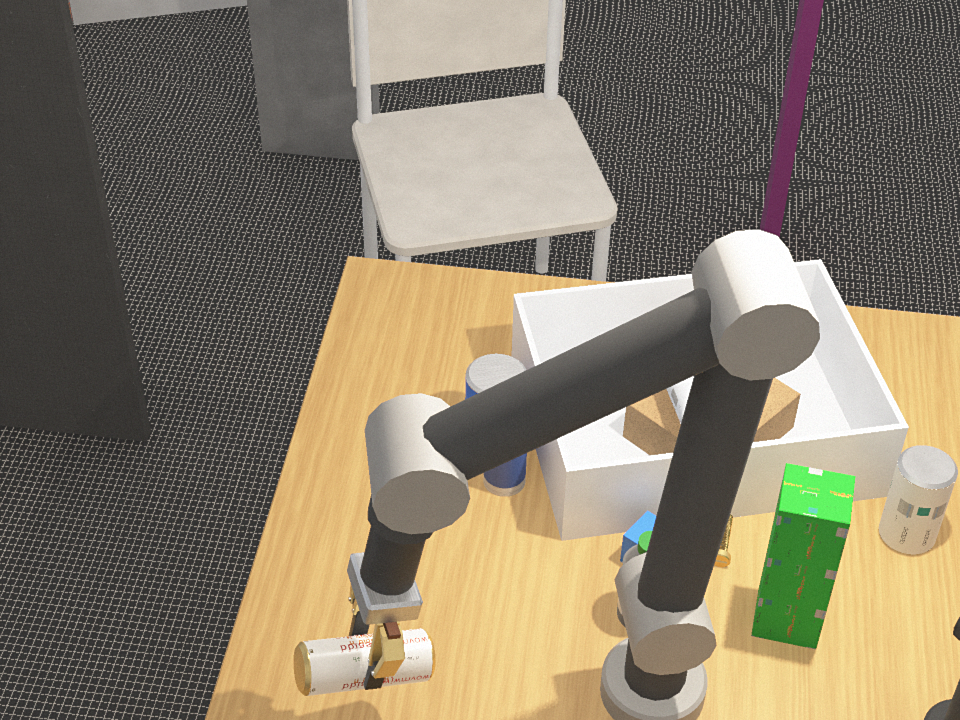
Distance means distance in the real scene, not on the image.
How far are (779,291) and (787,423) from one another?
28.07 inches

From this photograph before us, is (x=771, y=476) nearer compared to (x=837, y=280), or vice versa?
(x=771, y=476)

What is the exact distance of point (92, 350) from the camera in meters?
2.927

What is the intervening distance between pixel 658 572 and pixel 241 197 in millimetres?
2352

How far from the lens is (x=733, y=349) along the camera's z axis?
49.47 inches

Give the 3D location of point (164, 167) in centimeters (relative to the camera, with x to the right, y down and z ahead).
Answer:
(-75.1, -45.8, 373.2)

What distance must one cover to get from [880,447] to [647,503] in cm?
27.7

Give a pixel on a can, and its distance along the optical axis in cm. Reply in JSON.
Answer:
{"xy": [917, 499], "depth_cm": 174.1}

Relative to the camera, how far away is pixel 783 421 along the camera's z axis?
1.912m

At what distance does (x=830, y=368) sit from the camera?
1.993 meters

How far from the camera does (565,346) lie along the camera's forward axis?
2.016 meters

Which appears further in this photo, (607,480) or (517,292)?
(517,292)

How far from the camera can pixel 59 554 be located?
288.5 cm

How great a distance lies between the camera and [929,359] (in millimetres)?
2045

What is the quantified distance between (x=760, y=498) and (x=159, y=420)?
5.326 ft

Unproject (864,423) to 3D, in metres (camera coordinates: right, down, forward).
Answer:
(0.466, 0.077, 1.901)

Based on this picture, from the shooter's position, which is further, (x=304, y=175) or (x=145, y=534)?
(x=304, y=175)

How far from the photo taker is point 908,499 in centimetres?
174.9
